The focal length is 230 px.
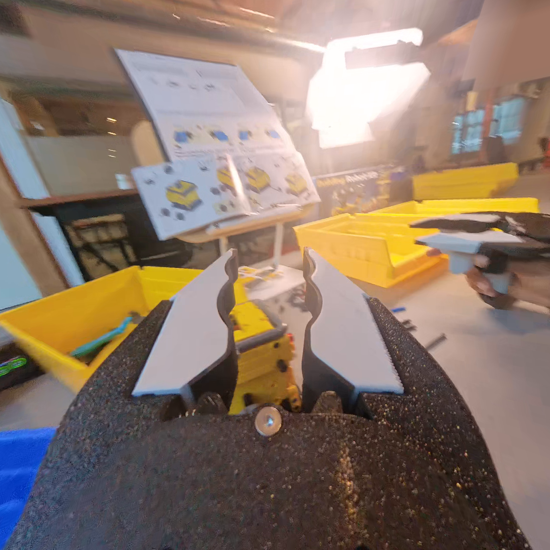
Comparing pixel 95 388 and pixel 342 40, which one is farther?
pixel 342 40

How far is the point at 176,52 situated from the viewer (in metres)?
2.990

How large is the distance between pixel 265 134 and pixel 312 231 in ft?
0.800

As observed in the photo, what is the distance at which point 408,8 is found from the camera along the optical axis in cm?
275.9

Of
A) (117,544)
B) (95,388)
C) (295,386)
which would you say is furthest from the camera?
(295,386)

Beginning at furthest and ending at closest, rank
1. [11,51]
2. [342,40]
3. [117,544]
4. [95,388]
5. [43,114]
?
[43,114], [11,51], [342,40], [95,388], [117,544]

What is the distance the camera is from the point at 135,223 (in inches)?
82.26

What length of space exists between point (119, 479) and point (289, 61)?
4.987 m

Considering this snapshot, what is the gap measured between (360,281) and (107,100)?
4.369 meters

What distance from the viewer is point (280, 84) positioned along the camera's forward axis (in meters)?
3.692

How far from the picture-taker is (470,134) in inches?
170.14

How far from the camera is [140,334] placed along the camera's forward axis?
7.8 cm

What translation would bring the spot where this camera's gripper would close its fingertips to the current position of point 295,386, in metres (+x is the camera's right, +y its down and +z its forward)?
(0.018, 0.114, 0.054)

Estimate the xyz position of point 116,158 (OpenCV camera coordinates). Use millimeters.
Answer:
(-2242, -1647, 3257)

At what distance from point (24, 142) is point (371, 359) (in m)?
4.236

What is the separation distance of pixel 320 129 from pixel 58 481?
2.974 feet

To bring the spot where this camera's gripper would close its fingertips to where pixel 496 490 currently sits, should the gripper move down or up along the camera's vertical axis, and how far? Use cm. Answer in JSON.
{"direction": "down", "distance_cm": 5.7}

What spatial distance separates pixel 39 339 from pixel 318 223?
62.9cm

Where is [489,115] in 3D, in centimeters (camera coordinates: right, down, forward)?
(403.9, -300.3, 434.7)

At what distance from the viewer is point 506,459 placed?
17.4 centimetres

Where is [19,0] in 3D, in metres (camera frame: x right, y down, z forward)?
(-2.463, -2.651, 2.226)

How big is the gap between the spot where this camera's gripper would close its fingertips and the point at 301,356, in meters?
0.204

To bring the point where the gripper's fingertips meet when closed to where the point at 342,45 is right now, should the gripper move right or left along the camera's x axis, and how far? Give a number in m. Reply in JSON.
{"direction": "right", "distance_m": 0.147}

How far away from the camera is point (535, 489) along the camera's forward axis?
6.13 inches

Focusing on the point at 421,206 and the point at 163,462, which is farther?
the point at 421,206

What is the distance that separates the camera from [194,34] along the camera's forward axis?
2.963m
